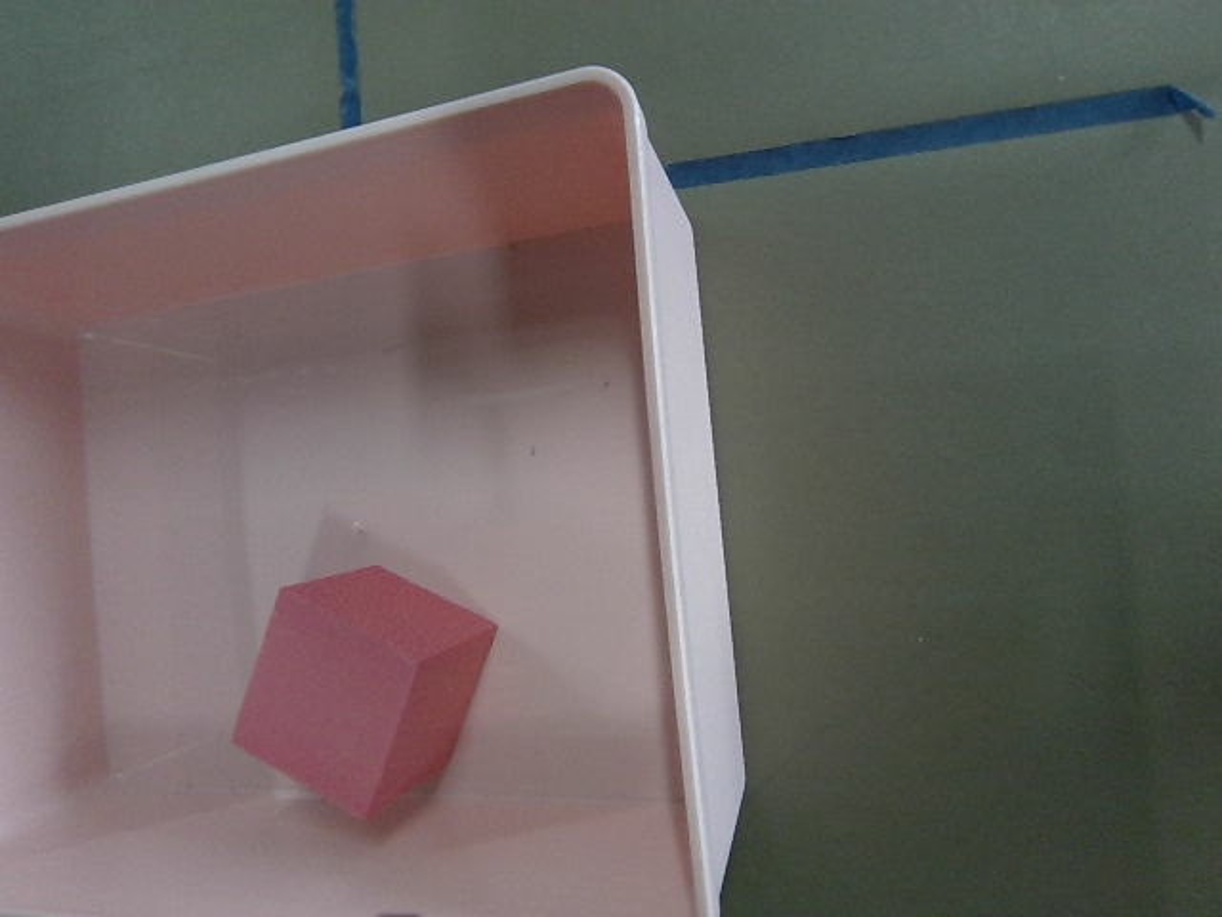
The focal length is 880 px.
<question>How wide should I open the fingers to get around the red block? Use cm. Round it.</question>
<answer>8</answer>
